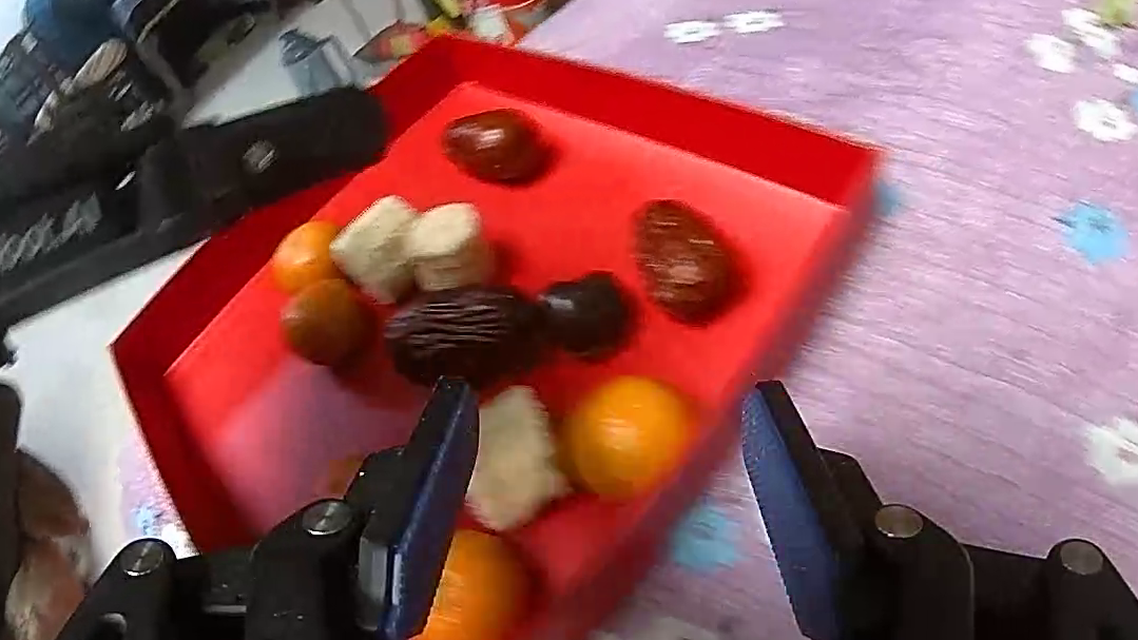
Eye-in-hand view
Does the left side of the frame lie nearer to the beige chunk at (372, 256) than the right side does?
Yes
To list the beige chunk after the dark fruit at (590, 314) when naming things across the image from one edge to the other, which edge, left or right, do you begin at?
Right
